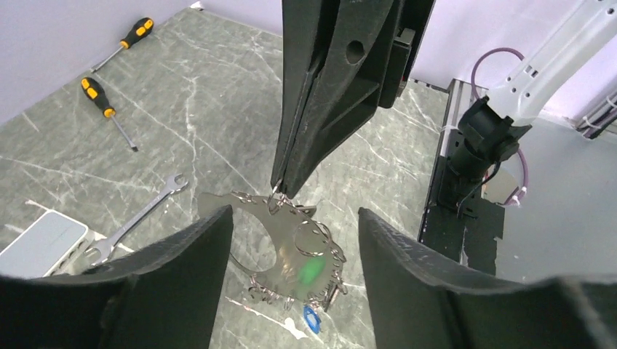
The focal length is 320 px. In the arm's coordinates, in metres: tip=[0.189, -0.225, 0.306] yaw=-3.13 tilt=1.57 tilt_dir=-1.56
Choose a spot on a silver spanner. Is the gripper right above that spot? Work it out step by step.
Silver spanner: pixel (103, 245)
Going straight down, the gripper lands at: (292, 238)
Gap right in the picture ≈ -0.247 m
Gap up in the picture ≈ 0.109 m, ignoring height (the point only appears below the landing spot because of the viewpoint)
Picture right, in the arm's axes = (cos(yaw), sin(yaw)) = (cos(-3.13), sin(-3.13)) = (-1.000, -0.012)
Picture up, in the arm's axes = (-sin(yaw), cos(yaw)) = (0.012, -1.000)
Move = gap right × picture right + gap up × picture up = -0.247 × (-1.000, -0.012) + 0.109 × (0.012, -1.000) = (0.248, -0.106) m
Target = tip + move = (0.189, -0.225) + (0.248, -0.106) = (0.437, -0.331) m
Distance to move = √(0.248² + (-0.106)²) = 0.270 m
Lined up (within 0.02 m)? 0.270 ≥ 0.02, so no
